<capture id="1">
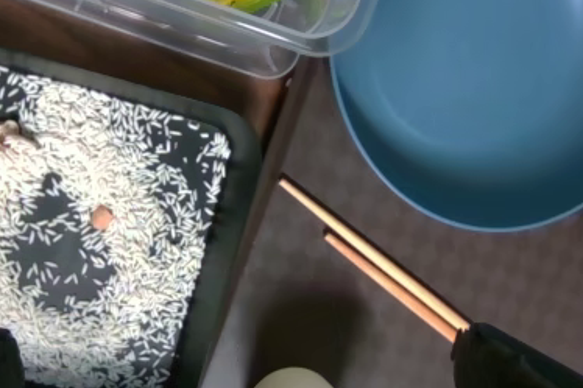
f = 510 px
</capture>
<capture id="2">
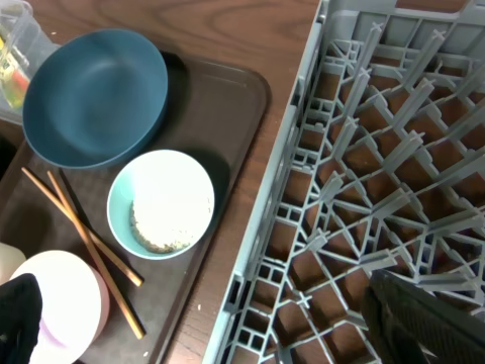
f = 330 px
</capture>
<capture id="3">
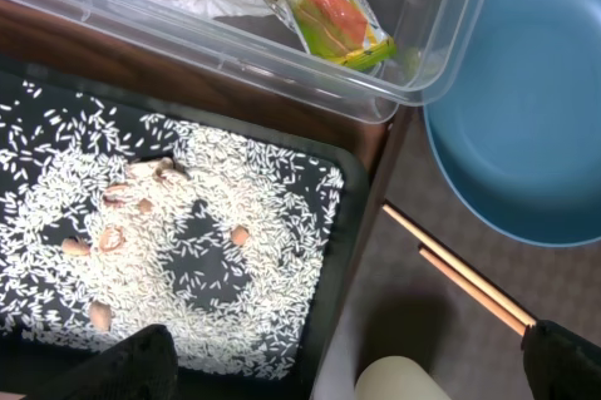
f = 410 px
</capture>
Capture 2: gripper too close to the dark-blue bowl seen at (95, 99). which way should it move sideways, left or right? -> Right.
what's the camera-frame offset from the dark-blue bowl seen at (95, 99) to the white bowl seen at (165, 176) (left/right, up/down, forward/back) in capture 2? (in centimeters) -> Right by 10.8 cm, down by 11.1 cm and back by 8.1 cm.
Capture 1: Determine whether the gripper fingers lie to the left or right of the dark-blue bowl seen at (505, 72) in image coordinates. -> Left.
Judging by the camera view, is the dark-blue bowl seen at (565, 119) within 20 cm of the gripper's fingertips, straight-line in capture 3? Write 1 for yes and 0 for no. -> 0
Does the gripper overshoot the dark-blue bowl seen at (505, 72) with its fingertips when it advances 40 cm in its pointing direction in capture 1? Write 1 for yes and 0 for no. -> 1
